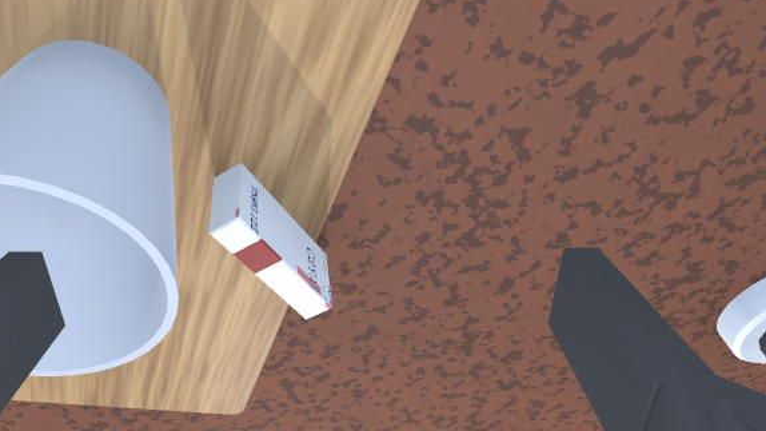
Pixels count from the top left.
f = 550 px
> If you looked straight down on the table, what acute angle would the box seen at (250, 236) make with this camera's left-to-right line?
63°
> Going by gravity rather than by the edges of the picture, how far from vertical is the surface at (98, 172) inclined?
8°
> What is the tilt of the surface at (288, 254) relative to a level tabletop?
89°
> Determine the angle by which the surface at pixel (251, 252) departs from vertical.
90°
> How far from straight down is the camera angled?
43°
